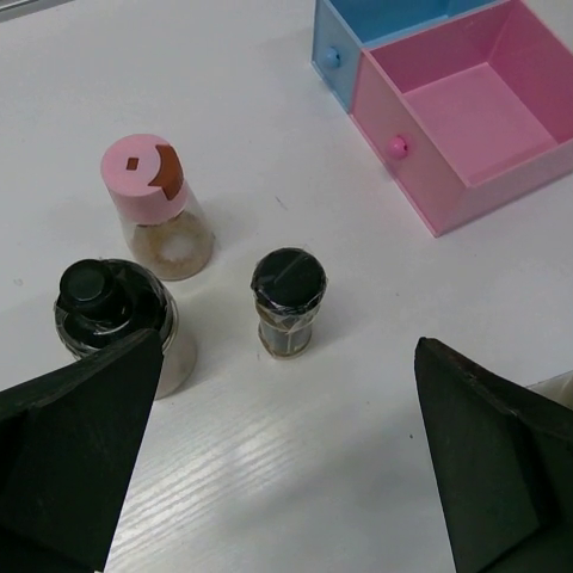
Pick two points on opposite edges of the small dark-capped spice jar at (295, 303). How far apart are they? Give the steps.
Actual size: about 3.5 cm
Edge pixels: (256, 303), (320, 303)
Apparent size = 320 - 256 = 64 px
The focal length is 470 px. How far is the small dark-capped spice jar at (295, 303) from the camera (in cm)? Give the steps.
Distance from the camera = focal length * actual size / apparent size = 470 * 3.5 / 64 = 25.7 cm
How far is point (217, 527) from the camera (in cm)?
30.3
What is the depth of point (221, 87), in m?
0.44
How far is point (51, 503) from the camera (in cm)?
8.7
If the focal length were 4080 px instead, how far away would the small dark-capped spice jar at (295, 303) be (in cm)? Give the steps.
Distance from the camera = focal length * actual size / apparent size = 4080 * 3.5 / 64 = 223.1 cm
